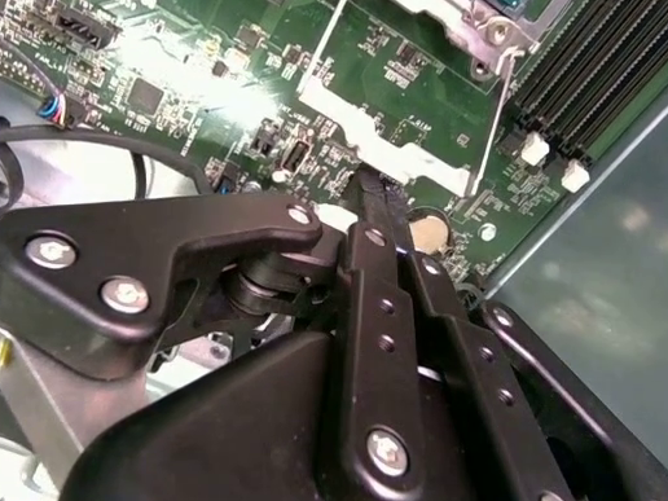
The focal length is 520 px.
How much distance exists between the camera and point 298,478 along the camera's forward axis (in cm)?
6.2

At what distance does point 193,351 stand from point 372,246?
0.226 feet

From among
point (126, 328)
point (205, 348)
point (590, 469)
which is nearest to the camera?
point (126, 328)

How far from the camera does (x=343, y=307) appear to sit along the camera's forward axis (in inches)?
3.69

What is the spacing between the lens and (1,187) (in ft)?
0.737

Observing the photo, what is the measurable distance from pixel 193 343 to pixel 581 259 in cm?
14.2

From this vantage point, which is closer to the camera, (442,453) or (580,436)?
(442,453)

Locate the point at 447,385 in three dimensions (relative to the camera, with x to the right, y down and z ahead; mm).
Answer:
(20, 24, 93)

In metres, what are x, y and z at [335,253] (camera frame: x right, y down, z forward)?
(0.000, 0.001, 0.119)

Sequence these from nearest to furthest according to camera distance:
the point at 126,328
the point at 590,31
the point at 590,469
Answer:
the point at 126,328 → the point at 590,469 → the point at 590,31

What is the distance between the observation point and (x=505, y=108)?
7.53 inches

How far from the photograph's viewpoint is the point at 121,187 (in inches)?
8.77

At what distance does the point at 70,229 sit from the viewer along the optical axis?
75 mm

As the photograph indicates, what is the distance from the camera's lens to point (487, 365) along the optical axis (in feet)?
0.300

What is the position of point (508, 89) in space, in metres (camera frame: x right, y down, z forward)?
(0.064, -0.059, 0.188)

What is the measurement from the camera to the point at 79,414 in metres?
0.064

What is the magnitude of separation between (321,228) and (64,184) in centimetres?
15.7

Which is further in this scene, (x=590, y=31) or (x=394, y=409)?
(x=590, y=31)

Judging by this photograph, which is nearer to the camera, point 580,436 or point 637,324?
point 580,436

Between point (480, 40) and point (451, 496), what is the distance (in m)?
0.151

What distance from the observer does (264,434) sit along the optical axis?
0.065 m

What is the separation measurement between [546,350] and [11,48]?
18.3 centimetres

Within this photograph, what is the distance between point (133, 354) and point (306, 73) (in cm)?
14.1
